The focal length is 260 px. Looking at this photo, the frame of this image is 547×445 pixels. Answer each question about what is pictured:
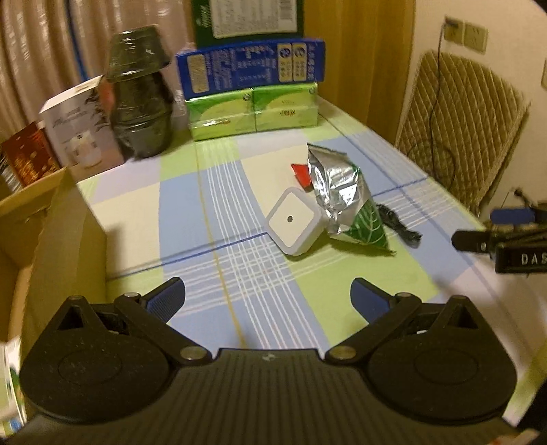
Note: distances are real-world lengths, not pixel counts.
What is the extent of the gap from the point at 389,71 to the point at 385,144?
51.8 cm

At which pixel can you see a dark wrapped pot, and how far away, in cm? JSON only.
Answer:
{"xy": [142, 99], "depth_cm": 38.5}

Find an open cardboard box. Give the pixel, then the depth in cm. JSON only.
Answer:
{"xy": [65, 236], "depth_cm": 19.8}

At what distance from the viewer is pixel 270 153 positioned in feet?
1.48

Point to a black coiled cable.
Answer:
(398, 222)

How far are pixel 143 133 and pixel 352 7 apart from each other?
2.239 feet

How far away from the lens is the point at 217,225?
33.6 cm

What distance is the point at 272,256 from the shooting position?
0.30 m

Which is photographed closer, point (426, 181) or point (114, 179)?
point (426, 181)

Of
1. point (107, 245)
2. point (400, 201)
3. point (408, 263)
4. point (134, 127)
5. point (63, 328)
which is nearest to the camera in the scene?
point (63, 328)

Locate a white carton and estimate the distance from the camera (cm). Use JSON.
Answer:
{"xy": [79, 130], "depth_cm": 36.7}

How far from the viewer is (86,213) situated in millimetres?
269

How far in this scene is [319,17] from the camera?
1.769ft

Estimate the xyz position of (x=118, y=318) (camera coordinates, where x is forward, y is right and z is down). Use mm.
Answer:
(77, -56, 37)

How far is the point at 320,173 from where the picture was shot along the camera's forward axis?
34.5cm

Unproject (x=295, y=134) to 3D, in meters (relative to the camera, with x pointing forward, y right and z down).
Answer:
(0.497, 0.053, -0.168)

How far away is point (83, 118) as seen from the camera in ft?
1.18

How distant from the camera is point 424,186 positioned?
375 mm

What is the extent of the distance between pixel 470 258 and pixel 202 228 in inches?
14.66

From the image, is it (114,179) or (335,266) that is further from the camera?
(114,179)

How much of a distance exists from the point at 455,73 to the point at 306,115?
0.56 m

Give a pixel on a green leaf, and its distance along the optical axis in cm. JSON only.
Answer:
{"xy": [349, 205], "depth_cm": 29.6}
